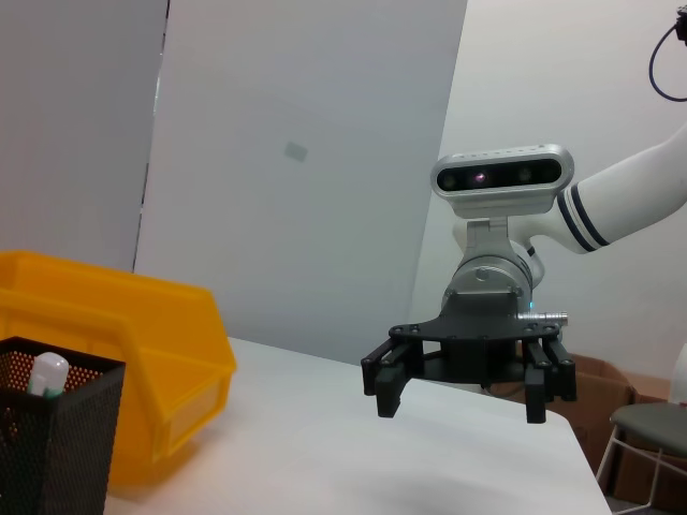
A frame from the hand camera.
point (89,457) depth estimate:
35.0 cm.
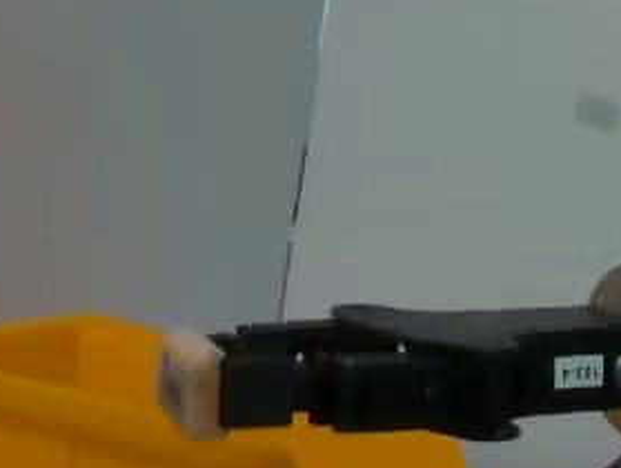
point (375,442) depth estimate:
57.0 cm.
